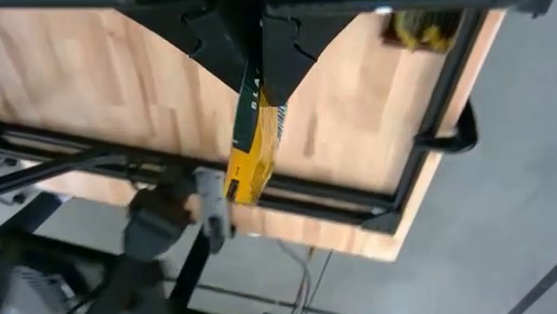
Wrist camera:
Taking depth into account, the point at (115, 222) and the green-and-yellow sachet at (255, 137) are 233.4 centimeters apart.
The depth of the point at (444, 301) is 219.5 centimeters.
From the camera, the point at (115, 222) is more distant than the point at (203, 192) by 154.2 centimeters.
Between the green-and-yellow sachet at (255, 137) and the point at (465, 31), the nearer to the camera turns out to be the green-and-yellow sachet at (255, 137).
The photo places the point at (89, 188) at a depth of 75.9 centimeters.
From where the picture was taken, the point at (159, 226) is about 54.4 centimeters away.
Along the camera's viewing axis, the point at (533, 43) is 114.8 centimeters out.
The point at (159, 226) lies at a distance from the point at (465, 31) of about 46.5 centimeters.
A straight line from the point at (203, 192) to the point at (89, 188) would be 26.6 centimeters long.
